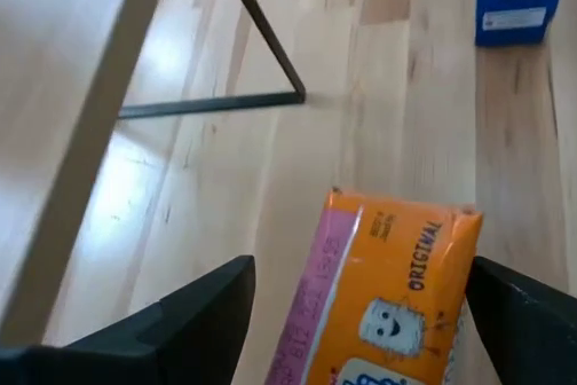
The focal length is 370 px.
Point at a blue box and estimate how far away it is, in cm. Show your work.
Position in the image: (513, 21)
Edges: (476, 23), (547, 23)
Apparent span = 547 - 476 = 71 px
True span ≈ 4.0 cm
Distance from the camera = focal length · true span / apparent span = 370 · 4.0 / 71 = 20.8 cm
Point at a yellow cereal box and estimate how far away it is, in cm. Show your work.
Position in the image: (360, 361)
Edges: (295, 296), (455, 329)
Apparent span = √((455 - 295)² + (329 - 296)²) = 163 px
True span ≈ 4.0 cm
Distance from the camera = focal length · true span / apparent span = 370 · 4.0 / 163 = 9.1 cm
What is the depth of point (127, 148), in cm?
31.1
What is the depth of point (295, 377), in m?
0.090
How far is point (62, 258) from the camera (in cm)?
10.2
